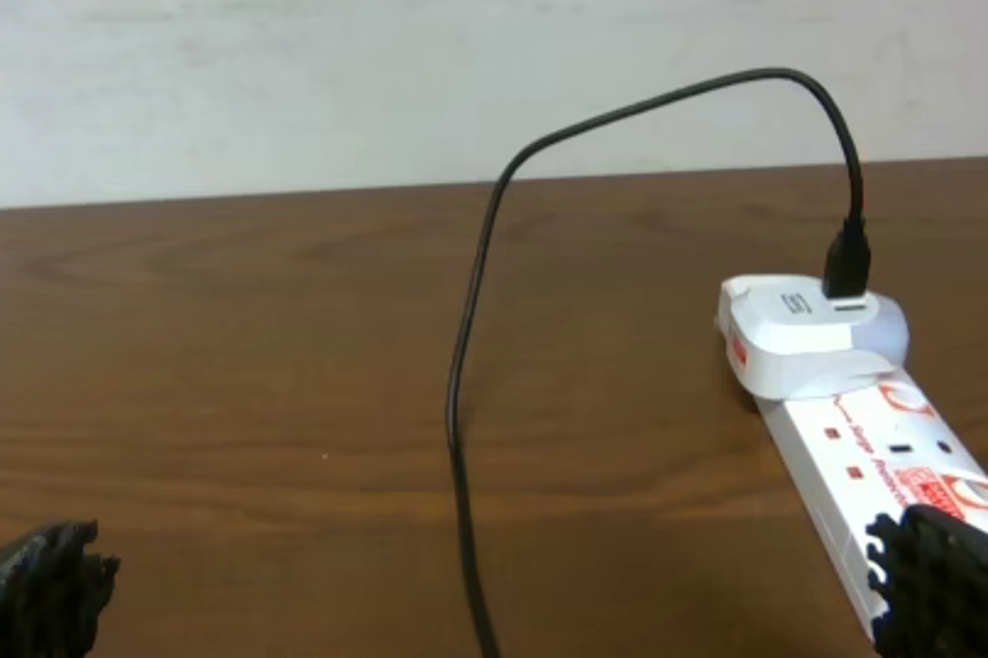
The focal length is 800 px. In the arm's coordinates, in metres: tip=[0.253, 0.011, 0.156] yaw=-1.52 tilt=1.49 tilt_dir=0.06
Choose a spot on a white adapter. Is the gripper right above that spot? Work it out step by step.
White adapter: pixel (876, 456)
Going straight down, the gripper lands: below the image
Error right in the image ≈ 0.143 m
Error up in the image ≈ 0.170 m
Image right, in the arm's axes = (cos(yaw), sin(yaw)) = (cos(-1.52), sin(-1.52)) = (0.051, -0.999)
Image up, in the arm's axes = (-sin(yaw), cos(yaw)) = (0.999, 0.051)
Move = error right × image right + error up × image up = 0.143 × (0.051, -0.999) + 0.170 × (0.999, 0.051) = (0.177, -0.134) m
Goal = tip + move = (0.253, 0.011) + (0.177, -0.134) = (0.430, -0.123) m
Length of the move = √(0.177² + (-0.134)²) = 0.222 m
Lined up (within 0.02 m)? 0.222 ≥ 0.02, so no
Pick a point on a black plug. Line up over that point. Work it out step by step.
Black plug: pixel (849, 255)
Going straight down, the gripper lands: below the image
Error right in the image ≈ 0.150 m
Error up in the image ≈ 0.233 m
Image right, in the arm's axes = (cos(yaw), sin(yaw)) = (cos(-1.52), sin(-1.52)) = (0.051, -0.999)
Image up, in the arm's axes = (-sin(yaw), cos(yaw)) = (0.999, 0.051)
Move = error right × image right + error up × image up = 0.150 × (0.051, -0.999) + 0.233 × (0.999, 0.051) = (0.240, -0.138) m
Goal = tip + move = (0.253, 0.011) + (0.240, -0.138) = (0.493, -0.127) m
Length of the move = √(0.240² + (-0.138)²) = 0.277 m
Lined up before the move (within 0.02 m)? 0.277 ≥ 0.02, so no
